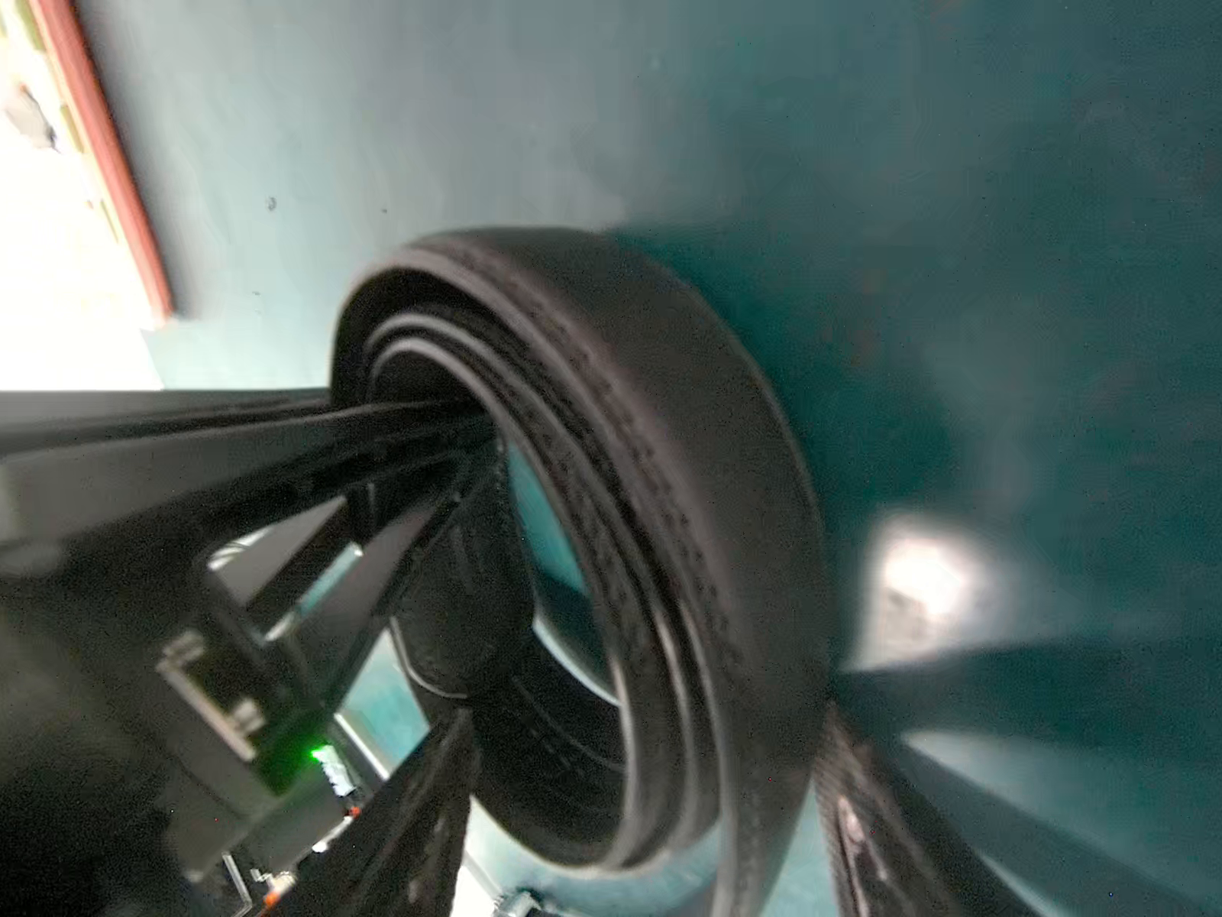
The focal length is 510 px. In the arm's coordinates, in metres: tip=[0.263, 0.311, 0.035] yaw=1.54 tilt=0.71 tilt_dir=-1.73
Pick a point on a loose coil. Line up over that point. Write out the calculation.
Loose coil: pixel (678, 445)
Where the gripper would land: (710, 655)
Offset right in the picture ≈ 0.008 m (measured in the arm's xy plane; from this camera angle, the point appears left of the landing spot)
Offset up in the picture ≈ 0.058 m
Picture right, in the arm's axes = (cos(yaw), sin(yaw)) = (cos(1.54), sin(1.54)) = (0.031, 1.000)
Picture up, in the arm's axes = (-sin(yaw), cos(yaw)) = (-1.000, 0.031)
Move = offset right × picture right + offset up × picture up = 0.008 × (0.031, 1.000) + 0.058 × (-1.000, 0.031) = (-0.058, 0.010) m
Goal = tip + move = (0.263, 0.311) + (-0.058, 0.010) = (0.205, 0.321) m
Distance to move = √((-0.058)² + 0.010²) = 0.059 m
Already lined up (within 0.02 m)? 0.059 ≥ 0.02, so no
